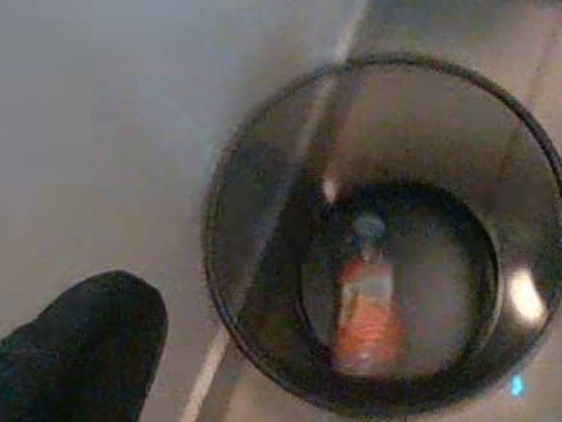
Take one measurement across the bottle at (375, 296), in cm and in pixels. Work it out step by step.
Real span ≈ 5.2 cm
Opposite edges: (339, 293), (395, 298)
Apparent span = √((395 − 339)² + (298 − 293)²) = 56 px
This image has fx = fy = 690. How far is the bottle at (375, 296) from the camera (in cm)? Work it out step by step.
Depth = focal length × real span / apparent span = 690 × 5.2 / 56 = 64.1 cm
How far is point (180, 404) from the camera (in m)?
0.577
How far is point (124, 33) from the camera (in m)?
0.339
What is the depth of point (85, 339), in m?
0.078
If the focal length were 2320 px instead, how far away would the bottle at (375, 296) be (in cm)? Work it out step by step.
Depth = focal length × real span / apparent span = 2320 × 5.2 / 56 = 215.4 cm
